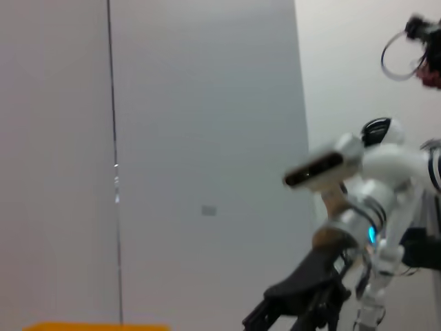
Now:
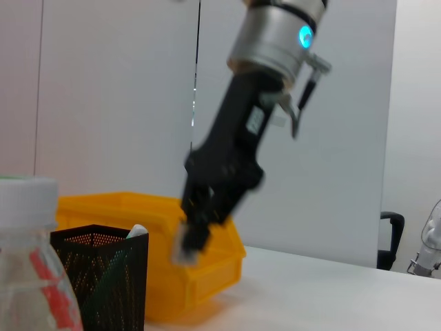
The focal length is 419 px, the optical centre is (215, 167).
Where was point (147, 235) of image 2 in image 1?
out of view
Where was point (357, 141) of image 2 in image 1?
[290, 223]
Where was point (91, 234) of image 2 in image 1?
out of view
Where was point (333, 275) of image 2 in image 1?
out of view
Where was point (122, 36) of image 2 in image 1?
[30, 144]
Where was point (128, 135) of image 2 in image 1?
[44, 251]
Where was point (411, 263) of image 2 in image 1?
[353, 323]
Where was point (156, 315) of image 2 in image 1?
out of view
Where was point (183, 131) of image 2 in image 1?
[108, 232]
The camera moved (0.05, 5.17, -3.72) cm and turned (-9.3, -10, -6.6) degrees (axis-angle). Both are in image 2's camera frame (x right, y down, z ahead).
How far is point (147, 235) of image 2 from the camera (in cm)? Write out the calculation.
In image 1: out of view, so can't triangulate
Depth ≈ 39.6 cm
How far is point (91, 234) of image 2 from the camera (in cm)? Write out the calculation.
In image 1: out of view, so can't triangulate
Depth ≈ 43.0 cm
